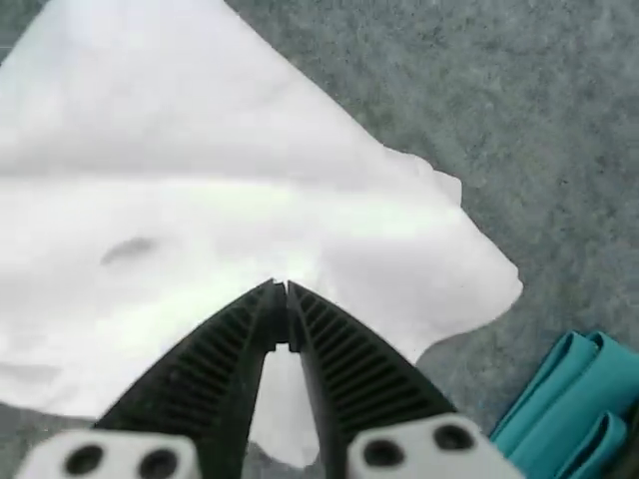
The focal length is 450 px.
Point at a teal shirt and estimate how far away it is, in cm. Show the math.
Position in the image: (574, 400)
Edges: (532, 379), (621, 444)
Apparent size = sqrt((621 - 532)^2 + (444 - 379)^2) = 110 px
Physical size: about 4.9 cm
Distance = focal length * physical size / apparent size = 450 * 4.9 / 110 = 20.0 cm
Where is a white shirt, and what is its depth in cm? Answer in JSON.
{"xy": [191, 191], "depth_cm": 16.8}
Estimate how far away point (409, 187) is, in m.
0.174
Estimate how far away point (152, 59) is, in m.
0.155
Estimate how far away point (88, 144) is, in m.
0.157
